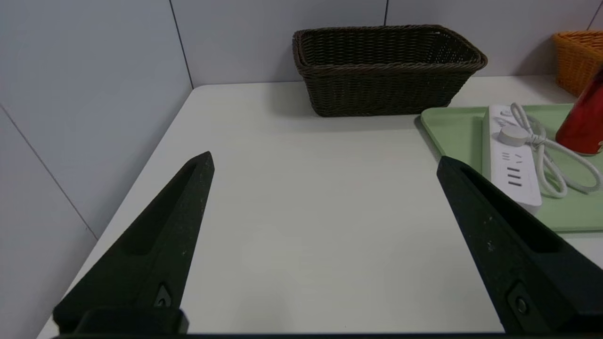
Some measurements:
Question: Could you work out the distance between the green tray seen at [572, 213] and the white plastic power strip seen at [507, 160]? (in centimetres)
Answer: 8.6 cm.

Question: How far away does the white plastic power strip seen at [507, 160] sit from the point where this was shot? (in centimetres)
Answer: 36.8 cm.

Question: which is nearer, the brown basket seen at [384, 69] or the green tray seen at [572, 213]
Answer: The green tray.

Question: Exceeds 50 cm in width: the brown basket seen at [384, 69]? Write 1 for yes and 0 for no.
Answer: 0

